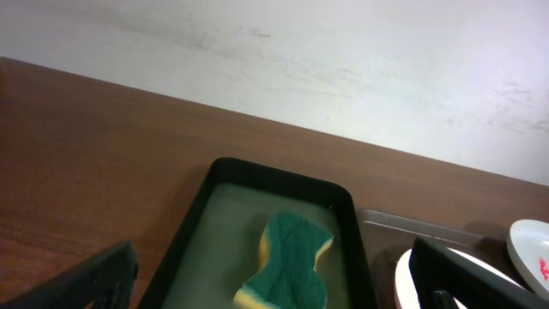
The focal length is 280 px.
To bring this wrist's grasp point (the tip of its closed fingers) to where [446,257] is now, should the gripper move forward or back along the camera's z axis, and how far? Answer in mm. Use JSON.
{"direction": "back", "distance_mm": 18}

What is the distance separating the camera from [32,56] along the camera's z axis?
0.565m

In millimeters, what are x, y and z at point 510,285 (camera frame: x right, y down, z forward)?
(53, 29, 62)

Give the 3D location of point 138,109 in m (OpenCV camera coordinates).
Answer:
(-0.252, -0.084, 0.512)

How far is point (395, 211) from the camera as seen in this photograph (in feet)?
1.436

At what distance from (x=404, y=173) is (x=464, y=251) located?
19.7cm

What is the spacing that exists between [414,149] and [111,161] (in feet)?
2.049

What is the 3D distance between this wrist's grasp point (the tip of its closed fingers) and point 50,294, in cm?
6.0

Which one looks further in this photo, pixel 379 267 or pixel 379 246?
pixel 379 246

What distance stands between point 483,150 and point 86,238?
790mm

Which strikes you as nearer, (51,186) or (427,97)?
(51,186)

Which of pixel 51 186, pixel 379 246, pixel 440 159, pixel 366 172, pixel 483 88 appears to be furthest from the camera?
pixel 440 159

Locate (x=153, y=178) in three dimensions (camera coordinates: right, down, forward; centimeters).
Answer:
(-15.9, 3.0, 36.4)

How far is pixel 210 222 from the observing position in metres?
0.317

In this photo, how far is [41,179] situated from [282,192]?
11.33 inches

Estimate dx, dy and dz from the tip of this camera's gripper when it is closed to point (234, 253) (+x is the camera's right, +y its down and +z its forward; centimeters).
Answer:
(-4.1, 6.9, 19.5)

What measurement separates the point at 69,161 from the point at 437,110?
683 mm

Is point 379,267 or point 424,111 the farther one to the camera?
point 424,111

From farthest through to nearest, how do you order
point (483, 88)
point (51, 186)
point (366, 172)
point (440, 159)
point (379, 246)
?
1. point (440, 159)
2. point (483, 88)
3. point (366, 172)
4. point (379, 246)
5. point (51, 186)

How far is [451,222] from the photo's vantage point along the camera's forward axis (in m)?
0.453

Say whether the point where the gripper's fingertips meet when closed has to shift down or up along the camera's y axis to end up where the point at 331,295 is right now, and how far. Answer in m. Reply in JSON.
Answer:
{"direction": "down", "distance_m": 0.107}

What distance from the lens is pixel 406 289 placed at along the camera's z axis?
0.966 feet

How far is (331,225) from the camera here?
367 mm

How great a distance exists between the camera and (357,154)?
58.0 centimetres

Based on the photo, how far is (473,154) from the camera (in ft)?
2.179

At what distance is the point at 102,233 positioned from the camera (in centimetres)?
27.2

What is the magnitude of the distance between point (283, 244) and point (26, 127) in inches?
15.51
